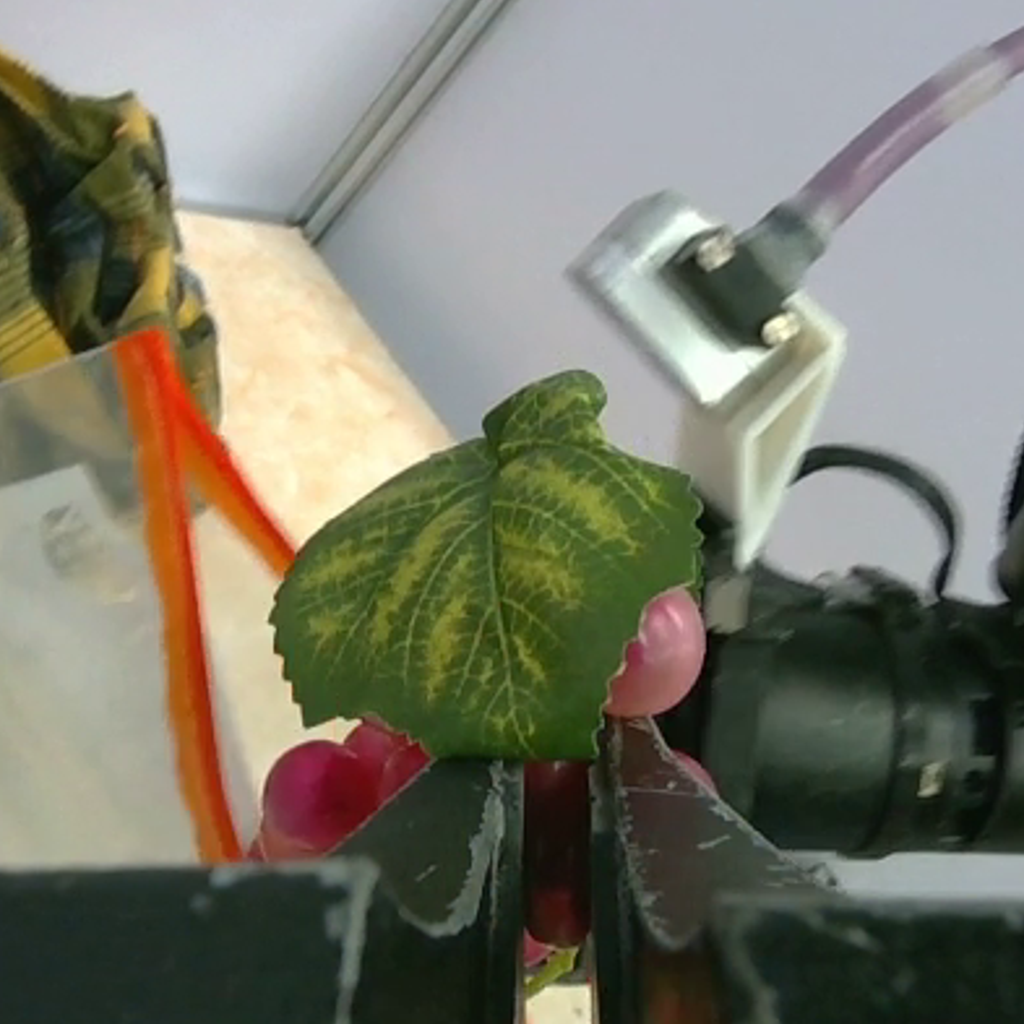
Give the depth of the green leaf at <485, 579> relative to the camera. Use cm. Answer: approx. 10.7 centimeters
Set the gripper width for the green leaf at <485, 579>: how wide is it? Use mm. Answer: approx. 45 millimeters
